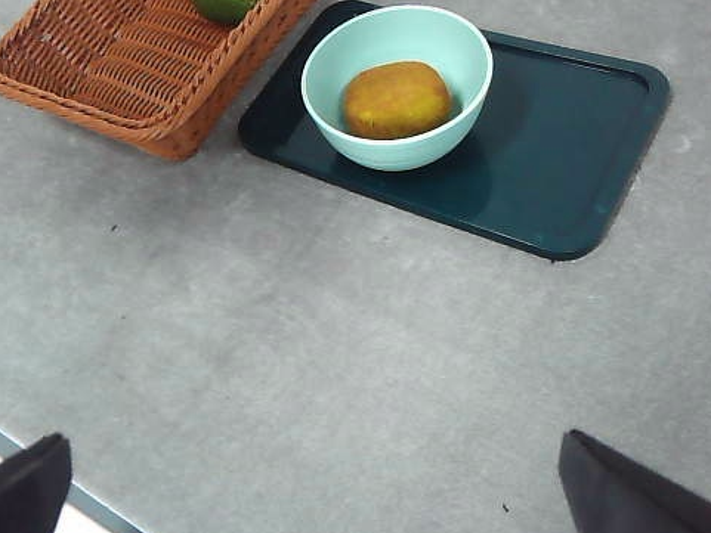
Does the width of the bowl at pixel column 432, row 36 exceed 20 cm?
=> no
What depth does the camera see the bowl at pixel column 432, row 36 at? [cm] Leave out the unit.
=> 45.5
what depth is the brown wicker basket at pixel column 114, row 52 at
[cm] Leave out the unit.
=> 56.0
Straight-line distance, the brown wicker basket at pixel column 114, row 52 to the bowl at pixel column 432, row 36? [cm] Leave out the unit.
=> 27.0
